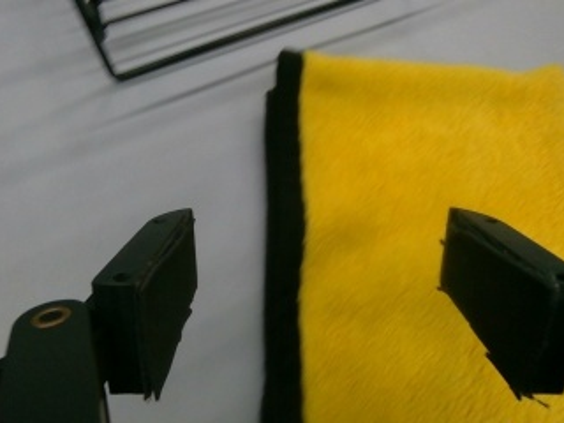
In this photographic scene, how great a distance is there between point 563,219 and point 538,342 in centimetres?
12.8

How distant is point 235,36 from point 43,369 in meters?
0.210

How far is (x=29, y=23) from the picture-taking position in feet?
0.714

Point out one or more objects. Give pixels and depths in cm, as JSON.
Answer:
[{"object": "cloth", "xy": [434, 219], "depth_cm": 16.6}]

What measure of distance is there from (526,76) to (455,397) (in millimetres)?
167

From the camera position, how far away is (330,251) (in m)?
0.157

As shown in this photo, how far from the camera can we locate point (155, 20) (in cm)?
22.4

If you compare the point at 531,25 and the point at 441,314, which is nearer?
the point at 441,314

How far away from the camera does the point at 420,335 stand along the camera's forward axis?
0.466 feet

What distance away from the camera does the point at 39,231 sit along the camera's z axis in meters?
0.160

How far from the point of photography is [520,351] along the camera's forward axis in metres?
0.073

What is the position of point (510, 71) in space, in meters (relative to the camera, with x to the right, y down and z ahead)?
(0.131, -0.081, 0.220)

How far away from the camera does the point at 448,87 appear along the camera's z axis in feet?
0.631

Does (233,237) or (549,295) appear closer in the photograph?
(549,295)

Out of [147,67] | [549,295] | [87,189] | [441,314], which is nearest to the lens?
[549,295]

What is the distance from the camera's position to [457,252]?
0.316ft

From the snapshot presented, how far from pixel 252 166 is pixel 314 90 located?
51 mm

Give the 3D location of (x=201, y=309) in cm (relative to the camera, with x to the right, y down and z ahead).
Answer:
(-3.1, 3.8, 14.9)
